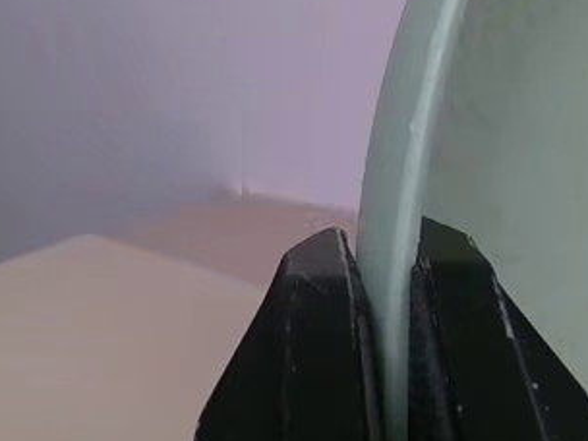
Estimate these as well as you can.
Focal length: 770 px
depth to point (558, 422) = 0.064 metres
lens-to-point (538, 416) distance = 0.064 metres
point (445, 53) depth value = 0.073 metres
3D dist point (298, 362) to point (482, 289) = 0.019 metres
